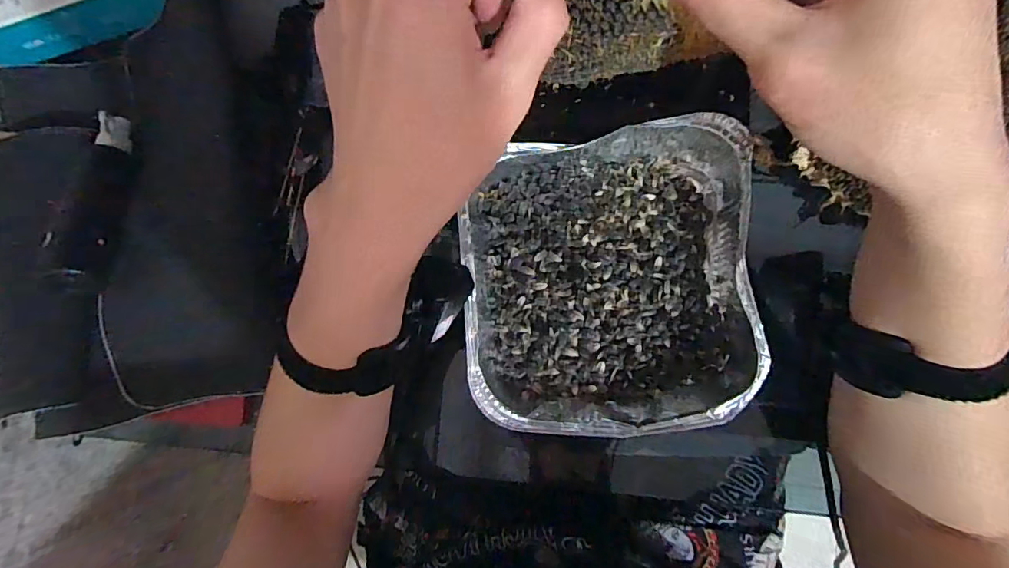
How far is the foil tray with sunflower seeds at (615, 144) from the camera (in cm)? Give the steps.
Edge pixels: (623, 126), (621, 438)
Real size ≈ 21.7 cm
Apparent size = sqrt((623 - 621)^2 + (438 - 126)^2) = 312 px
Focal length ≈ 490 px
Distance = focal length * real size / apparent size = 490 * 21.7 / 312 = 34.1 cm
